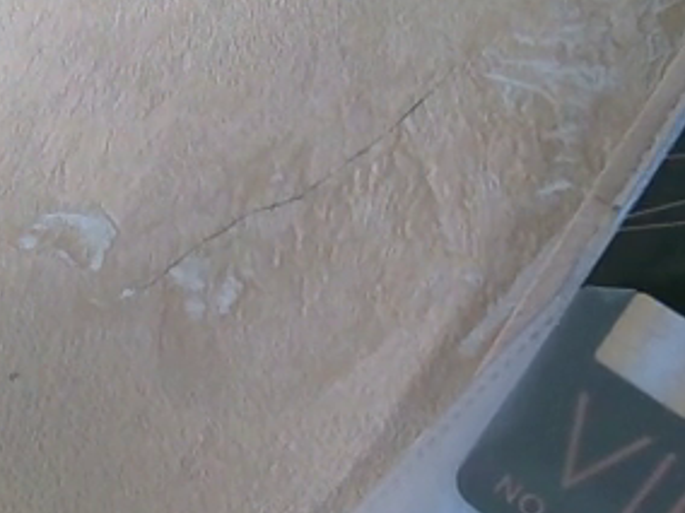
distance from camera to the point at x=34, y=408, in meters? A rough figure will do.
Around 0.13 meters
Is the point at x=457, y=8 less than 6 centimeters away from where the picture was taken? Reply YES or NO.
NO
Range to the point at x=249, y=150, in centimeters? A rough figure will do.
Around 14 centimeters
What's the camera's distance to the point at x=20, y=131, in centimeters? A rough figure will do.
Around 14 centimeters
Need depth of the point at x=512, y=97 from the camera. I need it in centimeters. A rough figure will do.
Around 13 centimeters
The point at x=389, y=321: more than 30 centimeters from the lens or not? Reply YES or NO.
NO
